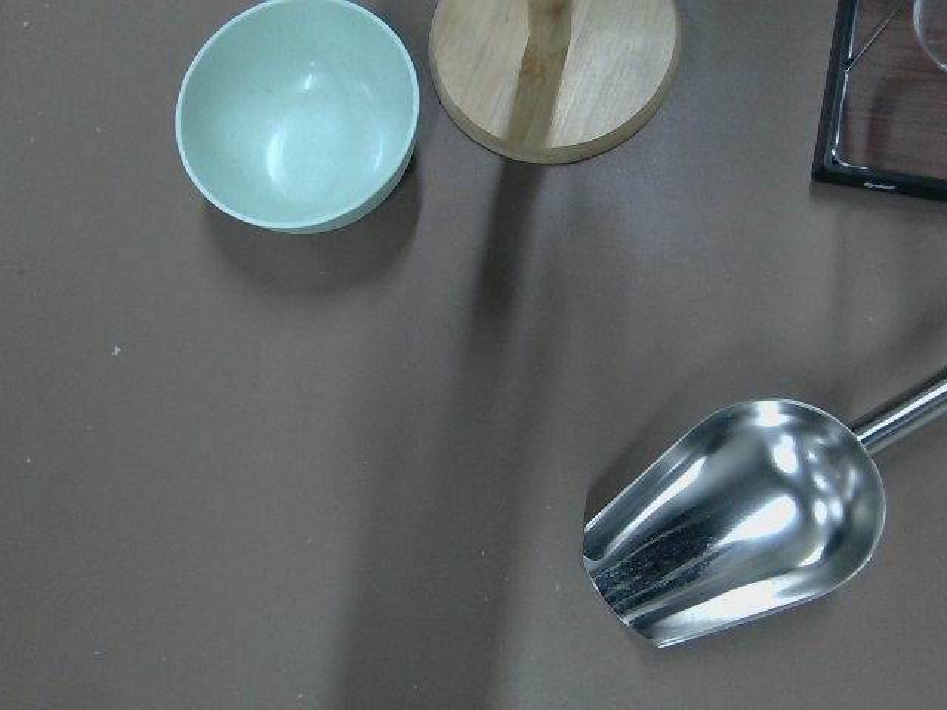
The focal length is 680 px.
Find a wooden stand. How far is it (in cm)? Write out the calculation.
Pixel: (548, 80)
Endpoints: (434, 81), (671, 81)
Size in pixels = 671 - 434 = 237 px
Physical size ≈ 13.9 cm
Distance = focal length * physical size / size in pixels = 680 * 13.9 / 237 = 39.9 cm
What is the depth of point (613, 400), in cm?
38.1
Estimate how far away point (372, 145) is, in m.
0.411
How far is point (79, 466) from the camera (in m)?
0.408
